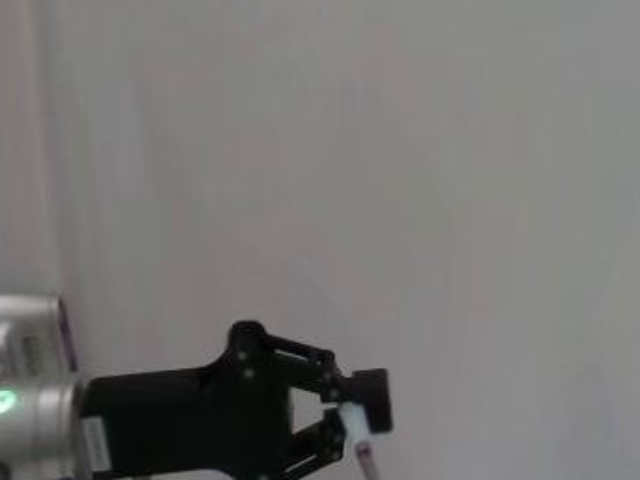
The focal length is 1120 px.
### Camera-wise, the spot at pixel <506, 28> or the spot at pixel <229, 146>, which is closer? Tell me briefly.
The spot at pixel <506, 28>, it seems.

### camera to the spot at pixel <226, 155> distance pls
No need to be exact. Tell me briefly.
Looks like 114 cm.

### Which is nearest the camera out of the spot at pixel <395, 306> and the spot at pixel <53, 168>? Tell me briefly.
That would be the spot at pixel <395, 306>.

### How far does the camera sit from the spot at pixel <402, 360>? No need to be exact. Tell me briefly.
It's roughly 90 cm from the lens.

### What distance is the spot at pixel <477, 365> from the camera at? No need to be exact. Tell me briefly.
About 82 cm.

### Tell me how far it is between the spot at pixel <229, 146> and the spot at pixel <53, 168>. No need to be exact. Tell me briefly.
Roughly 54 cm.

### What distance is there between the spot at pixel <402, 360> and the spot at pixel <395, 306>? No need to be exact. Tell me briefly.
Looks like 4 cm.

